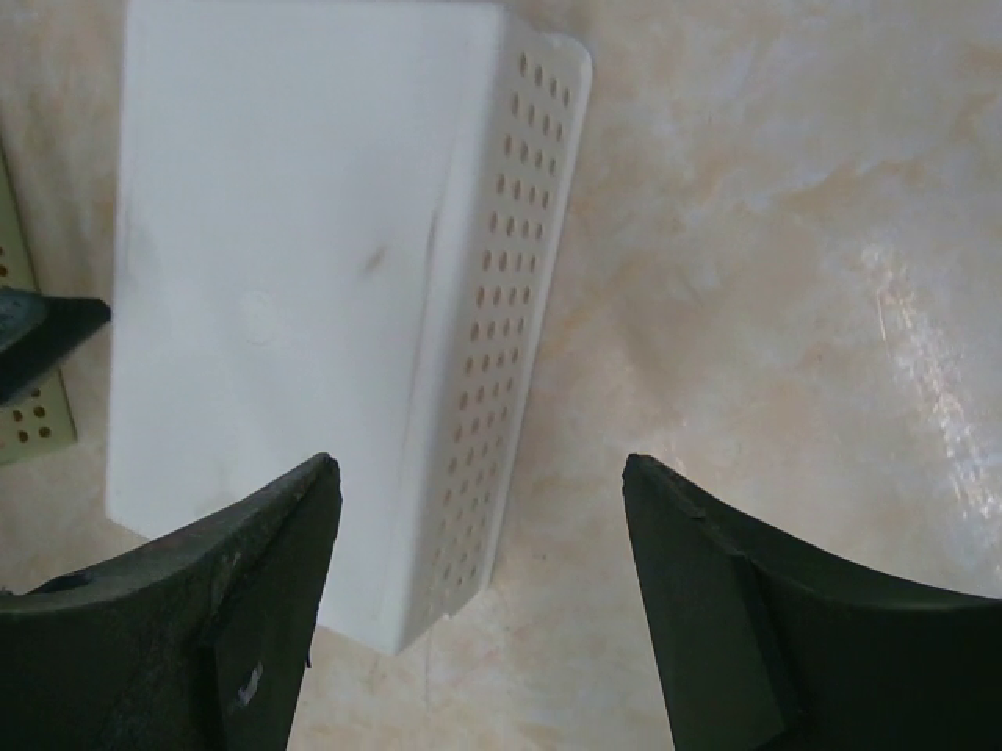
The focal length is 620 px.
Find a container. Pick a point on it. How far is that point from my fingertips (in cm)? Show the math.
Where the fingertips would meet: at (485, 464), depth ≈ 14.9 cm
Container: at (266, 266), depth ≈ 26.3 cm
Ahead = object depth - fingertip depth = 26.3 - 14.9 = 11.4 cm
Right of the fingertips ≈ -9.7 cm
Down from the fingertips ≈ -6.9 cm
Total distance = sqrt(ahead^2 + right^2 + down^2) = sqrt(11.4^2 + (-9.7)^2 + (-6.9)^2) = 16.5 cm
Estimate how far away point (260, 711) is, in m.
0.10
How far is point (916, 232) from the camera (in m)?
0.24
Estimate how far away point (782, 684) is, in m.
0.07
